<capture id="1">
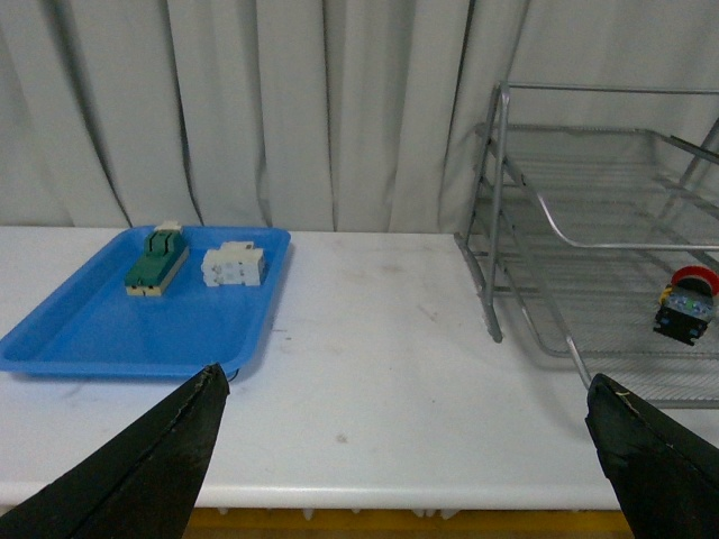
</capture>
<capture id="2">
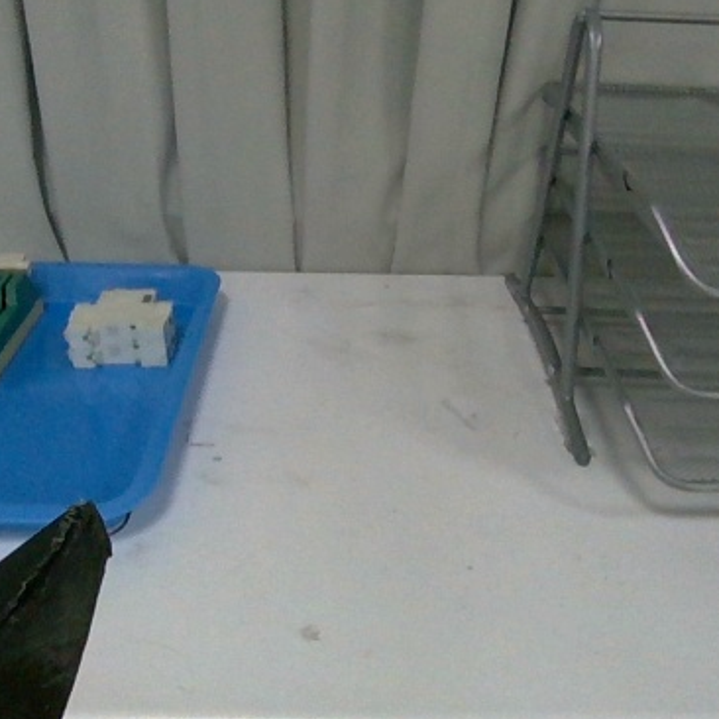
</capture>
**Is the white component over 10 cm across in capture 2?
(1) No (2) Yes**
1

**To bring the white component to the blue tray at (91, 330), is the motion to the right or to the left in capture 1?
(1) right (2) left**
2

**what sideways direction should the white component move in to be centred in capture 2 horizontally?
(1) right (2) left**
1

